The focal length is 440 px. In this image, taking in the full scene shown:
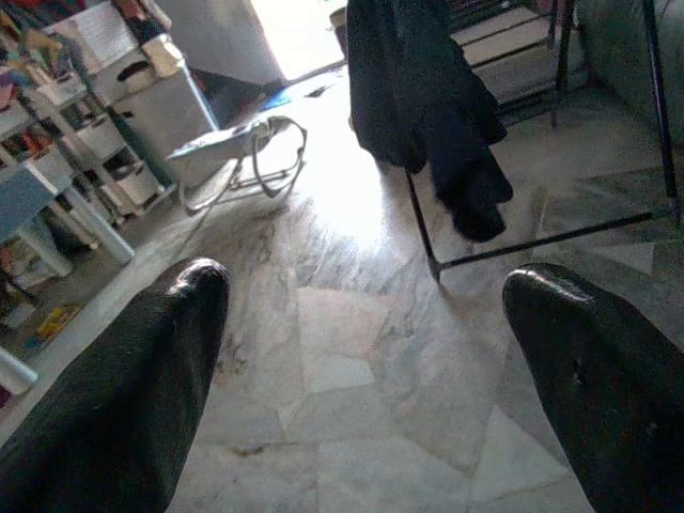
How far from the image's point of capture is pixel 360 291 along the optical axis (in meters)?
1.191

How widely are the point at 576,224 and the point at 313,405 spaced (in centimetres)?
77.6

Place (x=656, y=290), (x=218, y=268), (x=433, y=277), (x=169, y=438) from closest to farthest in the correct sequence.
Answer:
1. (x=169, y=438)
2. (x=218, y=268)
3. (x=656, y=290)
4. (x=433, y=277)

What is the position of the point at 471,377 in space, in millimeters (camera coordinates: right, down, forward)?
(254, 246, 875)

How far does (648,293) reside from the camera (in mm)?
866

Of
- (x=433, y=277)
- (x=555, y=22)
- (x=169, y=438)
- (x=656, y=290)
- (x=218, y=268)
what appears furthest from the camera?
(x=555, y=22)

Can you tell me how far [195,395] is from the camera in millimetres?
80

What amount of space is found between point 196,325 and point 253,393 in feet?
3.411

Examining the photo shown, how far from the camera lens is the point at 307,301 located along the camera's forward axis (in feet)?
4.057

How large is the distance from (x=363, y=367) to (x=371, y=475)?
242 mm

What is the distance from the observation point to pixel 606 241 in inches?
39.63

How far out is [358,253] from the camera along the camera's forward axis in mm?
1320

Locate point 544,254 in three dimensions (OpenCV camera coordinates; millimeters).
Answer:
(478, -3, 1043)

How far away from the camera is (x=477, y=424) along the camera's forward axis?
803mm

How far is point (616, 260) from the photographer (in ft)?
3.130

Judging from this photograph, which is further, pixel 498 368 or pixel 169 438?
pixel 498 368

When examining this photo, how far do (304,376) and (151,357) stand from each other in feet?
3.314

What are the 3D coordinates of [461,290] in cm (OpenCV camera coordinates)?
(28.1, 8.3, 105.9)

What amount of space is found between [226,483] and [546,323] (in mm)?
972

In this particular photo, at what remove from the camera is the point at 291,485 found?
2.763ft

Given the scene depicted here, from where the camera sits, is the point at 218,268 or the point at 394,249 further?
the point at 394,249

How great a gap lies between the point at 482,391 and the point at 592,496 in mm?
836

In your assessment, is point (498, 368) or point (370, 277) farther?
point (370, 277)
